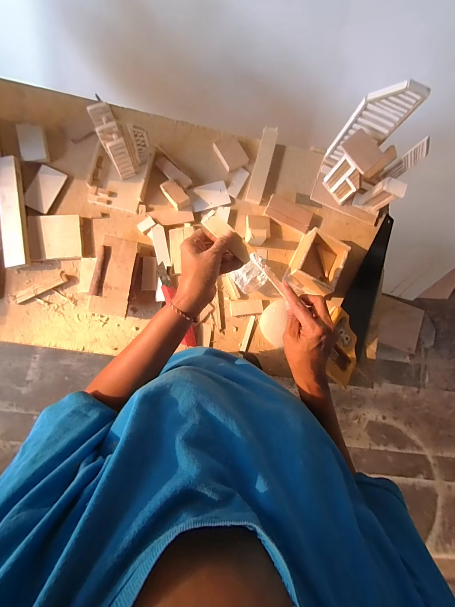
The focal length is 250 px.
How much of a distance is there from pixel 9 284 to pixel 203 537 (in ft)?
1.830

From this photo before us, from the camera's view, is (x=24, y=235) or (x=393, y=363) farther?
(x=393, y=363)

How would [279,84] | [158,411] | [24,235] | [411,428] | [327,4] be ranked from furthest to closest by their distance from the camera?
[411,428], [279,84], [327,4], [24,235], [158,411]

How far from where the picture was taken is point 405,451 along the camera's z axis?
1.383 m

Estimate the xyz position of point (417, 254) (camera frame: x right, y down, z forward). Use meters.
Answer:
(1.049, -0.269, 1.395)

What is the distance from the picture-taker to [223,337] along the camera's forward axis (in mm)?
533

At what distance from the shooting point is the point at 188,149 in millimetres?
567

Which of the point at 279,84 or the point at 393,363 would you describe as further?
the point at 393,363

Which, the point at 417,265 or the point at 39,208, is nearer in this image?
the point at 39,208

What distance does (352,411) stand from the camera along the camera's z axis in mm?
1369

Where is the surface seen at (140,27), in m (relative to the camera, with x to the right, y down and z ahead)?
(-0.260, -0.821, 0.752)

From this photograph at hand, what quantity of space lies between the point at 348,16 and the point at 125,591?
1.165 m

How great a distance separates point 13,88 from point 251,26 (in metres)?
0.676

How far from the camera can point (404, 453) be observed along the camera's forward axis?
1.384 m

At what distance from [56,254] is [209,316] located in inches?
12.93

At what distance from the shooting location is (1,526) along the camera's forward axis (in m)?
0.162

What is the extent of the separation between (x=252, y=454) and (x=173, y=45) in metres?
1.086

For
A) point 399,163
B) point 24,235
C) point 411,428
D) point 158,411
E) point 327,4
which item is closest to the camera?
point 158,411

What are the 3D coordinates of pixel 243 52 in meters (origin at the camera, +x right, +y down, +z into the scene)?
(0.050, -0.789, 0.794)

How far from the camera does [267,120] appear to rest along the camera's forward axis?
0.918m

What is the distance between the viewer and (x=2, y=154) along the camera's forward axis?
511mm

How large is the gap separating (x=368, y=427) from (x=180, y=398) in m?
1.501

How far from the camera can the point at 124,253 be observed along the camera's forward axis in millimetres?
502
